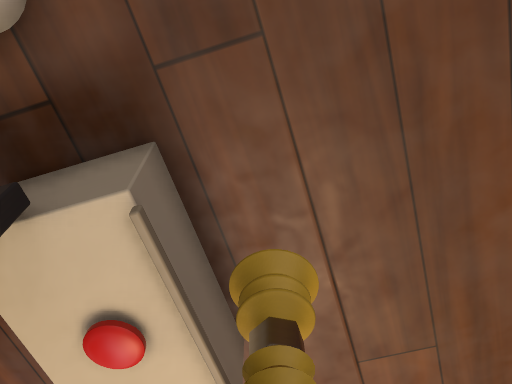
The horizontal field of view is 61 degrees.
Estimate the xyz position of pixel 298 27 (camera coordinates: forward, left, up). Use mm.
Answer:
(294, -28, 110)

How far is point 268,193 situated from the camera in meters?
0.354

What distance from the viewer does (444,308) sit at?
0.411 m

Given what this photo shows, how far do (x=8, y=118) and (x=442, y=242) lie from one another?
36.0 cm

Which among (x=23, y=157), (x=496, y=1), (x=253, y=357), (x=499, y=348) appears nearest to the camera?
(x=253, y=357)

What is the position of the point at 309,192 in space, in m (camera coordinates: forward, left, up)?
(0.353, -0.043, 0.000)

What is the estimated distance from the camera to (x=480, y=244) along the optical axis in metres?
0.377

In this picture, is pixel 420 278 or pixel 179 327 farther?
pixel 420 278

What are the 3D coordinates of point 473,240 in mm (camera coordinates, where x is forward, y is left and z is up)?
(375, -186, -41)

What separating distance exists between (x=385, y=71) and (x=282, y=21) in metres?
0.080

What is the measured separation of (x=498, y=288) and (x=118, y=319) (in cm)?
33.1

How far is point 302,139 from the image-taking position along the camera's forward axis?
33.2 centimetres

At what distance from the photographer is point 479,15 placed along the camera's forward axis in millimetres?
290

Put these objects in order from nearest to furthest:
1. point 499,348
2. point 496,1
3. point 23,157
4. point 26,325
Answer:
point 496,1, point 26,325, point 23,157, point 499,348

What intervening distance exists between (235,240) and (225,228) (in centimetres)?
1.5

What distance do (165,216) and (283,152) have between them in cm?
10.1

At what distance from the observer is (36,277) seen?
0.293 metres

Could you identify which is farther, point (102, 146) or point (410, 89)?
point (102, 146)

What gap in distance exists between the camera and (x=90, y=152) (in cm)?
33.7

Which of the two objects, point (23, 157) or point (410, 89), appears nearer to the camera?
point (410, 89)

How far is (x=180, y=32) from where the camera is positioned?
0.296 metres

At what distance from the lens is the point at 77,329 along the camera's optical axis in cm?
31.5

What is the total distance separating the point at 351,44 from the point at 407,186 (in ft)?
0.402
